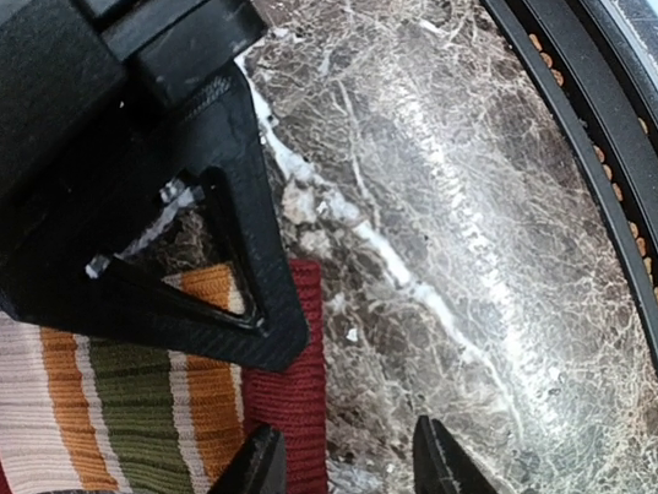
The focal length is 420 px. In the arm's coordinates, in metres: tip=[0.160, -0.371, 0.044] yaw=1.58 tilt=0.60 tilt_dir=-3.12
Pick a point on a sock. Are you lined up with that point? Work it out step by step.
Sock: pixel (65, 411)
Spot straight below the gripper: (350, 406)
Offset right in the picture ≈ -0.102 m
Offset up in the picture ≈ -0.009 m
Picture right, in the arm's axes = (cos(yaw), sin(yaw)) = (cos(1.58), sin(1.58)) = (-0.009, 1.000)
Picture up, in the arm's axes = (-sin(yaw), cos(yaw)) = (-1.000, -0.009)
Move = offset right · picture right + offset up · picture up = -0.102 · (-0.009, 1.000) + (-0.009) · (-1.000, -0.009) = (0.010, -0.102) m
Target = tip + move = (0.160, -0.371) + (0.010, -0.102) = (0.170, -0.473) m
Distance to move = √(0.010² + (-0.102)²) = 0.102 m
Lined up (within 0.02 m)? 0.102 ≥ 0.02, so no
